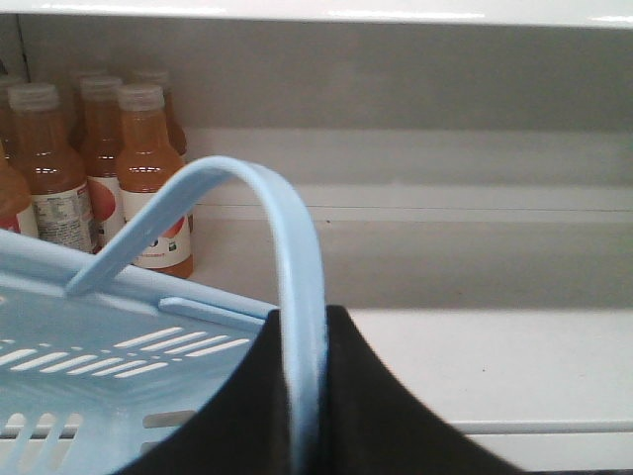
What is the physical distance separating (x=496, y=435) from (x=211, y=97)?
0.474m

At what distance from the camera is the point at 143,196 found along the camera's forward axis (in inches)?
17.97

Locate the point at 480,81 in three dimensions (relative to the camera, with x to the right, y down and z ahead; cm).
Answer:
(21.5, -16.3, 60.2)

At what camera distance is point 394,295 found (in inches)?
19.91

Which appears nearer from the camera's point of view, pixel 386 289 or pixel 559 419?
pixel 559 419

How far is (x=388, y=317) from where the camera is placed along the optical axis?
0.470m

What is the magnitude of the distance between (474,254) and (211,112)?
371 mm

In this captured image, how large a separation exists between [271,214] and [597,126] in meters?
0.658

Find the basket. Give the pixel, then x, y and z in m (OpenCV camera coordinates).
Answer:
(109, 336), at (-0.073, 0.046, 0.185)

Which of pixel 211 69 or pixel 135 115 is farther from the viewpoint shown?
pixel 211 69

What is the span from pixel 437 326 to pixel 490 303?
0.253ft

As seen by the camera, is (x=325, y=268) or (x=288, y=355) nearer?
(x=288, y=355)

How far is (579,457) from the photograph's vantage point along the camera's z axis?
0.373 m

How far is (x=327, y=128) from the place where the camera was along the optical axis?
630 mm

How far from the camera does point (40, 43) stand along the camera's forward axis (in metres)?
0.583

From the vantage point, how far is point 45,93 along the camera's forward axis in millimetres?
438

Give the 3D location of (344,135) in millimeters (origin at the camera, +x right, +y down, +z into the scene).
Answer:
(52, -104, 634)

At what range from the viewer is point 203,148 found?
64.5 cm
